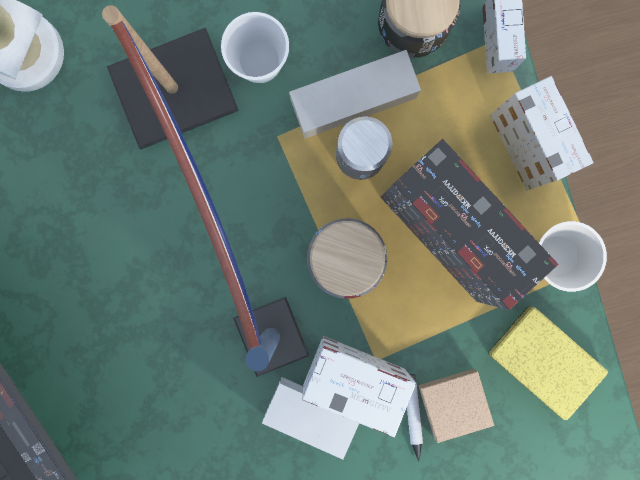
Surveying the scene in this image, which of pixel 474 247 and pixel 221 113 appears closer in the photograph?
pixel 474 247

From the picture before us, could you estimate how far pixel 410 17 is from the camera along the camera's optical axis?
1.19 metres

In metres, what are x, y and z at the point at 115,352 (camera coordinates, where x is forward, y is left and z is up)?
(1.297, 0.220, -0.121)

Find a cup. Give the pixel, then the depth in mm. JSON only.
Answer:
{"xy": [255, 46], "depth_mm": 1299}

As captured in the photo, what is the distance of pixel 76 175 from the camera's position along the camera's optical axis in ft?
4.27

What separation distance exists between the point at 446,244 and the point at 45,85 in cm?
48.9

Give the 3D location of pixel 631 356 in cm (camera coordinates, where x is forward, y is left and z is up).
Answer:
(191.9, -49.6, -18.5)

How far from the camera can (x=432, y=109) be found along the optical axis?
1.30m

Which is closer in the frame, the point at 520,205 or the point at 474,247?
the point at 474,247

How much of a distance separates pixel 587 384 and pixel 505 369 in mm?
88

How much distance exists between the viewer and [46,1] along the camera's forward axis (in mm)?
1304

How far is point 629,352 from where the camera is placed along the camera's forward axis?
6.297ft

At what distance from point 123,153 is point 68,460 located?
335mm

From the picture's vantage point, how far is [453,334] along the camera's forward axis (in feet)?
4.26

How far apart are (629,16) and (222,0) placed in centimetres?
87.2

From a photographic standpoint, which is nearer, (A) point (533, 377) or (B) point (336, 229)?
(B) point (336, 229)

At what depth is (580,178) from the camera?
192.4 cm

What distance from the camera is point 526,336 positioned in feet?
4.16
